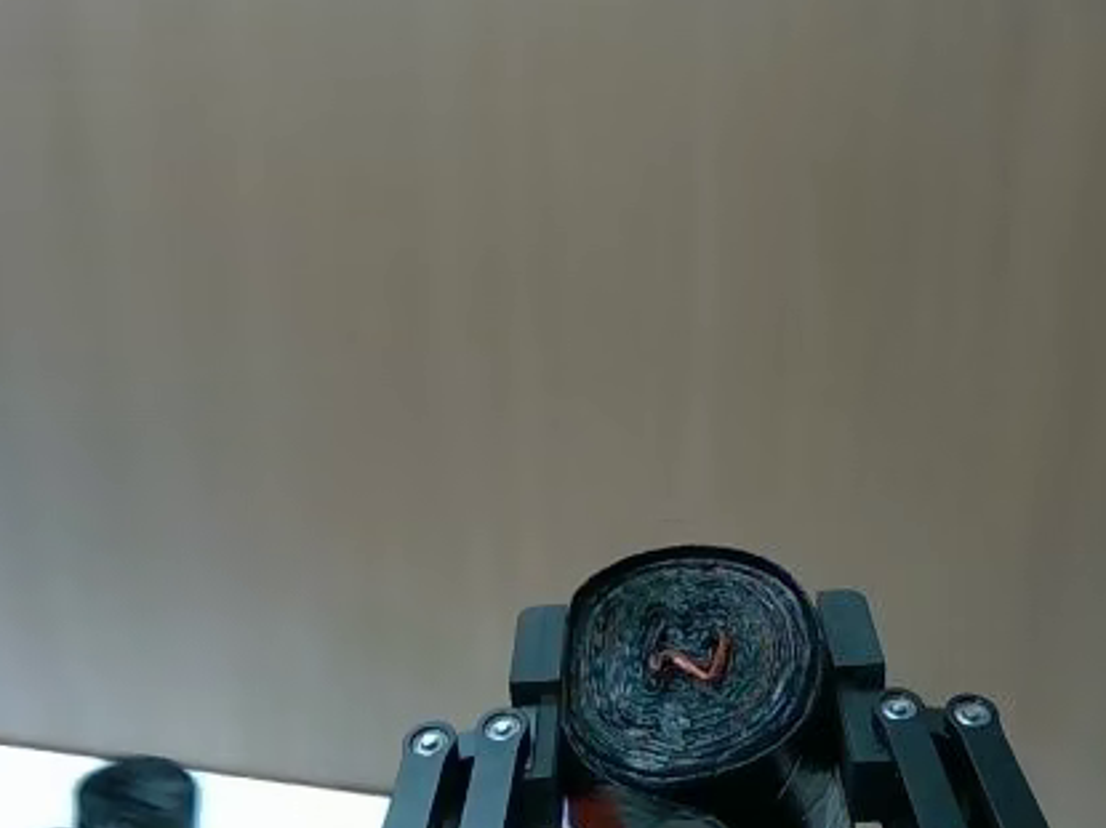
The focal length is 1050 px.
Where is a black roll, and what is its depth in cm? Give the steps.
Position in the image: (694, 669)
Edge pixels: (564, 712), (825, 698)
Span in the image = √((825 - 564)² + (712 - 698)²) = 261 px
Real span ≈ 3.5 cm
Distance from the camera = focal length · real span / span in the image = 1050 · 3.5 / 261 = 14.1 cm
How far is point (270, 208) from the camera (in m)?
0.478
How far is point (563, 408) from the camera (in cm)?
48.5
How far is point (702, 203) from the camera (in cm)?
44.6
